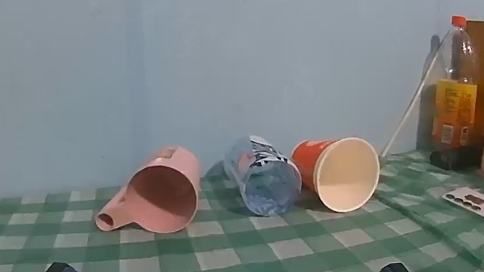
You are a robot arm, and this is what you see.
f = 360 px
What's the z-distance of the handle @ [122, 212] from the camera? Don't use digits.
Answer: fourteen inches
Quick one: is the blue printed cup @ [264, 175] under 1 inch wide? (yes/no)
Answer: no
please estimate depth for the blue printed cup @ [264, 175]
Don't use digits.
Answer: fifteen inches
